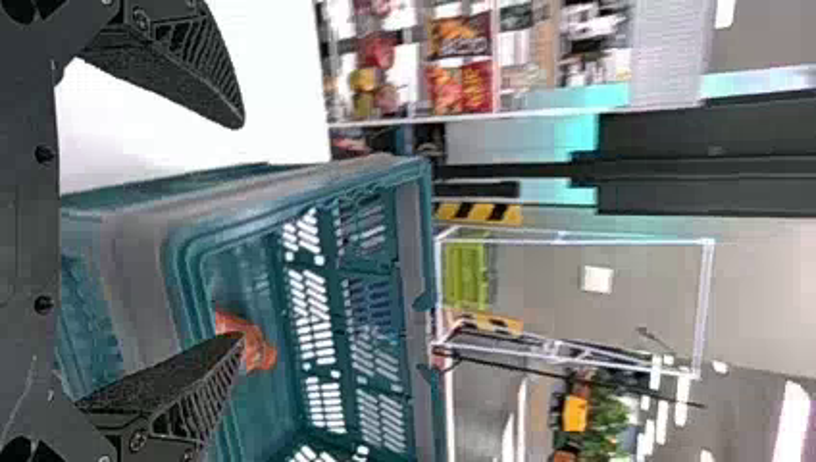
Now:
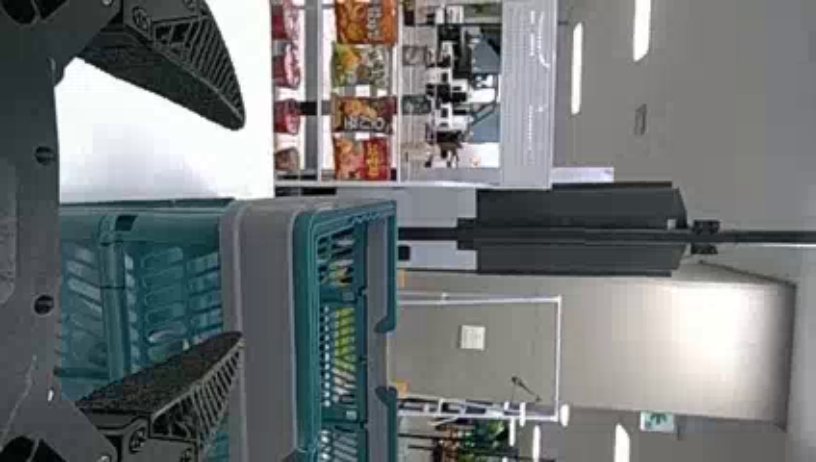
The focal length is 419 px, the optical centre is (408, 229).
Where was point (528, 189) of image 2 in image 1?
[668, 109]
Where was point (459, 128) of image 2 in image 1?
[603, 32]
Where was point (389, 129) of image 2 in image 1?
[491, 51]
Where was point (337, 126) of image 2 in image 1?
[431, 53]
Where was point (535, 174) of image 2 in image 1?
[680, 89]
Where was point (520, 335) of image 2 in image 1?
[655, 281]
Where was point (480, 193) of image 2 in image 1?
[603, 118]
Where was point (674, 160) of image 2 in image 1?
out of view
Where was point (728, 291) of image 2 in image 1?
out of view
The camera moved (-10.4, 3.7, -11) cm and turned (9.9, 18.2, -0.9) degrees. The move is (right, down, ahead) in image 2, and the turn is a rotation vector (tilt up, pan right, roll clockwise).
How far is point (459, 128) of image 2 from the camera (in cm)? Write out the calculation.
In image 1: (603, 32)
Lens distortion: small
Corrected for the turn = (603, 32) rotated by (-9.9, -18.2, 0.9) degrees = (453, 129)
Shift in x = 453 − 459 = -6 px, too small to triangulate
Estimated depth ≈ 618.7 cm
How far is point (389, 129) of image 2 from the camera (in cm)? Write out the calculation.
In image 1: (491, 51)
Lens distortion: small
Corrected for the turn = (491, 51) rotated by (-9.9, -18.2, 0.9) degrees = (357, 134)
Shift in x = 357 − 389 = -32 px
Pixels from centre = 357 − 408 = -51 px
Depth = (focal length × move right − pixels from centre × move ahead) ÷ shift = (419 × (-10.4) − (-51) × (-11)) ÷ (-32) = (-4357.6 − 561) ÷ (-32) = -4918.6 ÷ (-32) = 153.7 cm
